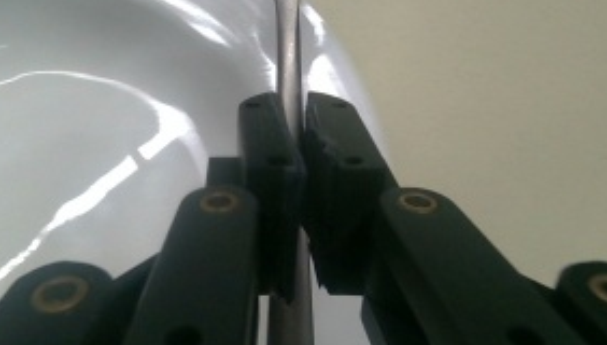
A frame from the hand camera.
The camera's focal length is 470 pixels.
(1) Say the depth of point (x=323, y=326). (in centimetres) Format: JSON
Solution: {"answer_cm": 14.1}
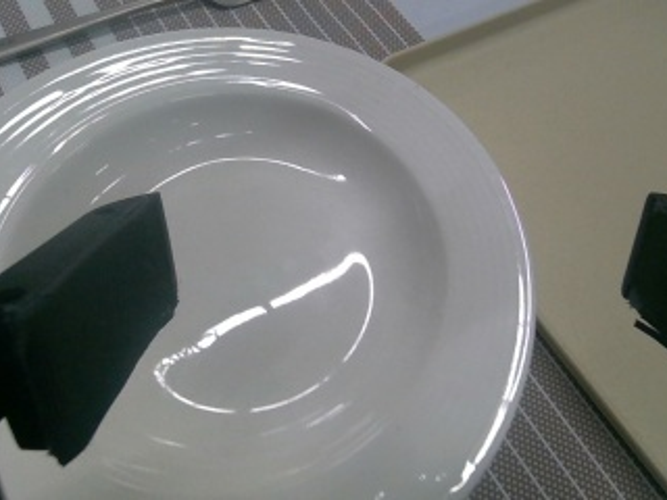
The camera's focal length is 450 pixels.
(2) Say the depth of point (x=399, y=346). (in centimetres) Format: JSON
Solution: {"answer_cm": 16.9}
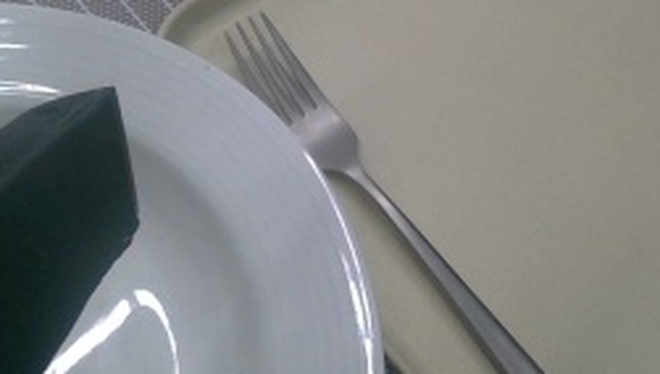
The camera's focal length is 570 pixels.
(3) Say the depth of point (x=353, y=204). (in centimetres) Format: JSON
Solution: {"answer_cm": 19.9}
